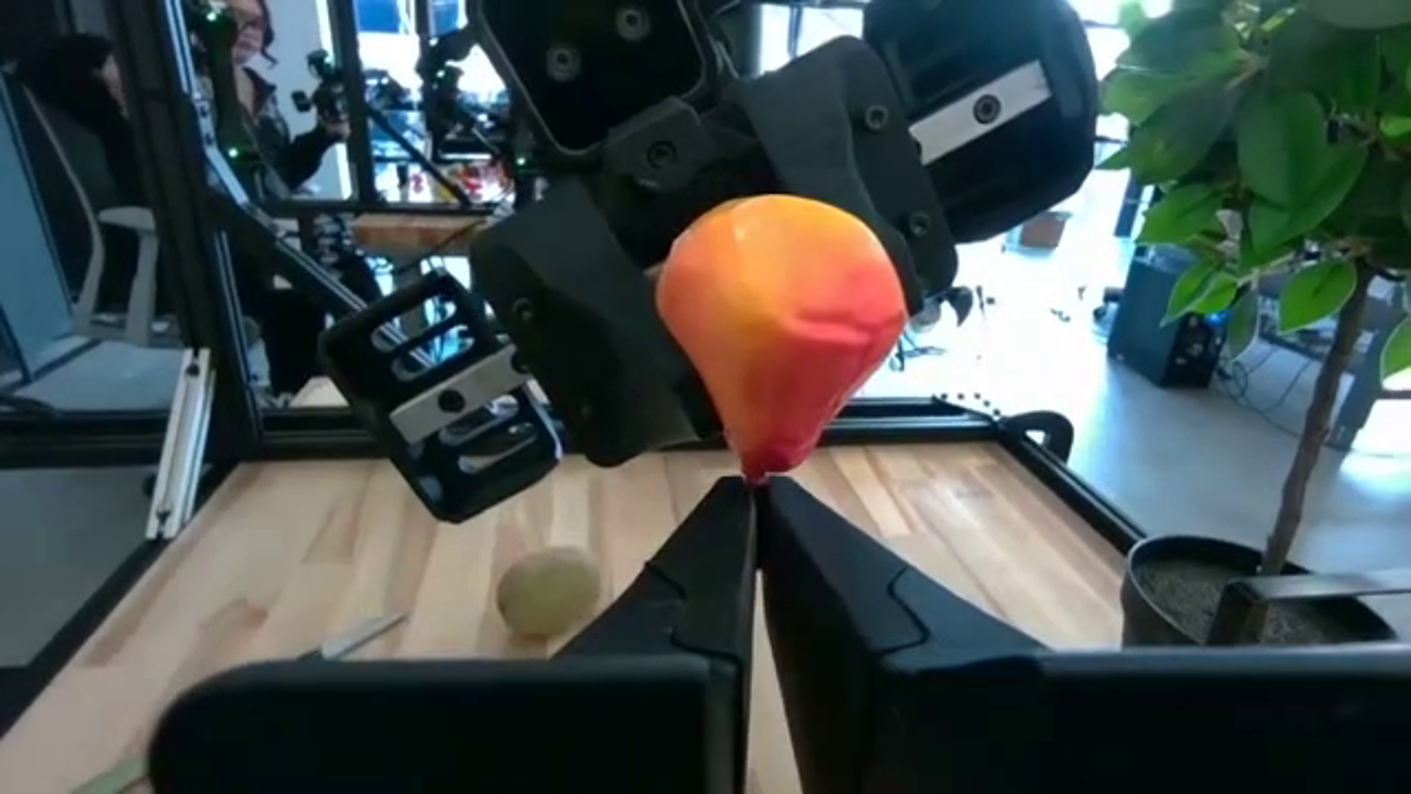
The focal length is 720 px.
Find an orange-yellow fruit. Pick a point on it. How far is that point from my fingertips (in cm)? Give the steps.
Where the fingertips would meet: pixel (770, 515), depth ≈ 10.9 cm
Orange-yellow fruit: pixel (781, 305), depth ≈ 7.8 cm
Ahead = object depth - fingertip depth = 7.8 - 10.9 = -3.1 cm
Right of the fingertips ≈ -0.2 cm
Down from the fingertips ≈ -2.8 cm
Straight-line distance = √(ahead² + right² + down²) = √((-3.1)² + (-0.2)² + (-2.8)²) = 4.2 cm
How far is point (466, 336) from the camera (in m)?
0.174
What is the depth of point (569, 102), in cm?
16.8
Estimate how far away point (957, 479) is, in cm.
66.3
